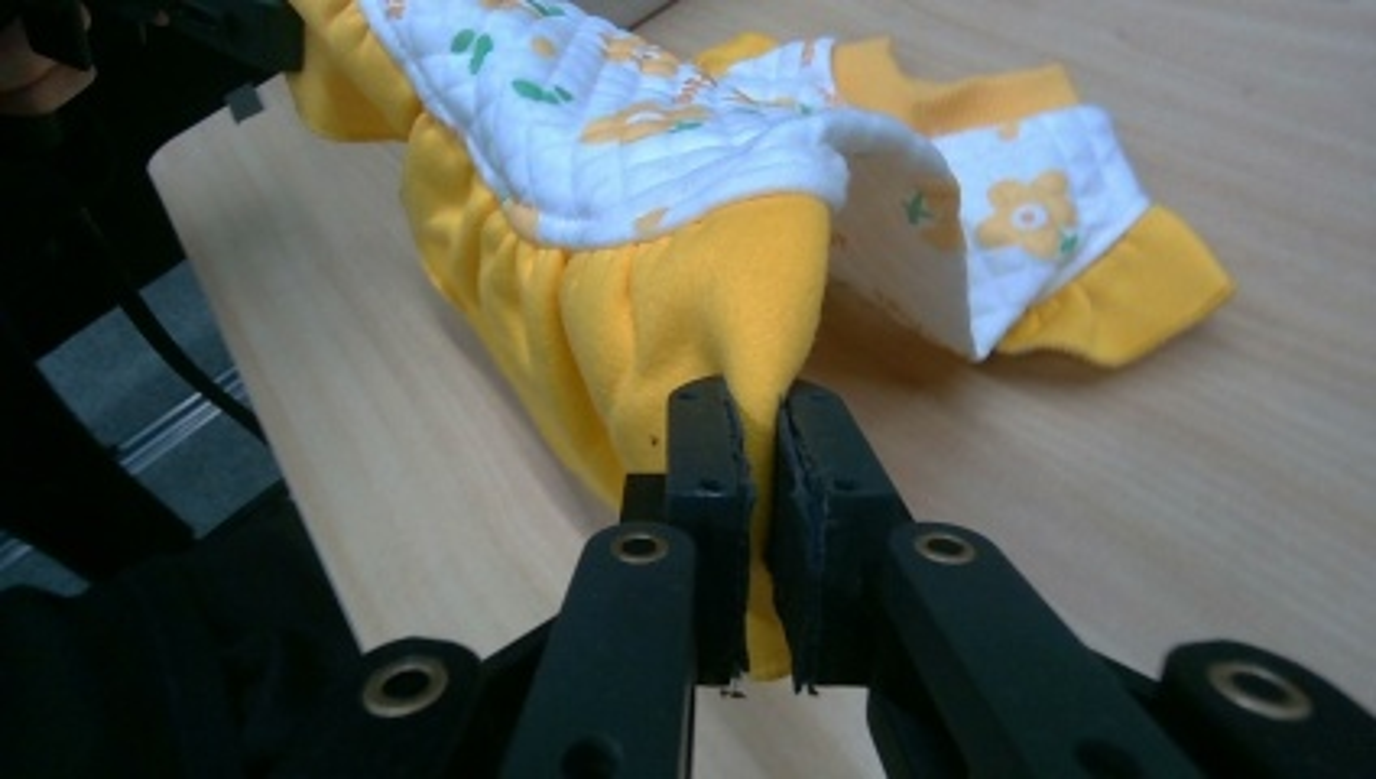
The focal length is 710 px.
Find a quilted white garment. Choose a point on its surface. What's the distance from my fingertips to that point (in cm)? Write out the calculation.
Where the fingertips would meet: at (742, 430), depth ≈ 11.2 cm
Quilted white garment: at (618, 141), depth ≈ 14.9 cm
Ahead = object depth - fingertip depth = 14.9 - 11.2 = 3.7 cm
Right of the fingertips ≈ -2.3 cm
Down from the fingertips ≈ -5.9 cm
Straight-line distance = √(ahead² + right² + down²) = √(3.7² + (-2.3)² + (-5.9)²) = 7.3 cm
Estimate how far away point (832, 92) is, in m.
0.28
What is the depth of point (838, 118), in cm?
12.5
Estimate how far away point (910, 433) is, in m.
0.21
